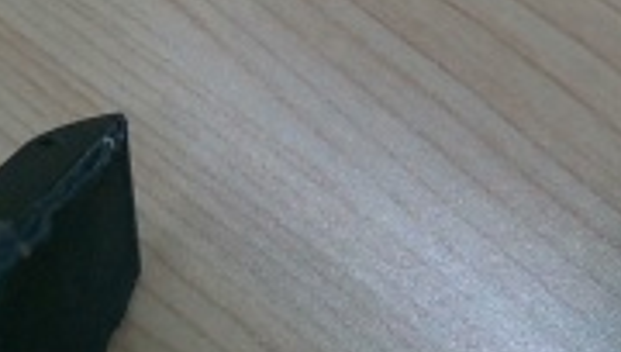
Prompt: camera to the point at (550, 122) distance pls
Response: About 110 millimeters from the camera.

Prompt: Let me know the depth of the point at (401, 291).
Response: Approximately 101 millimeters.

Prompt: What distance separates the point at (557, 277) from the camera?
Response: Roughly 100 millimeters from the viewpoint.

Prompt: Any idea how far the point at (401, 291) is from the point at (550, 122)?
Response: Around 34 millimeters, point to point.

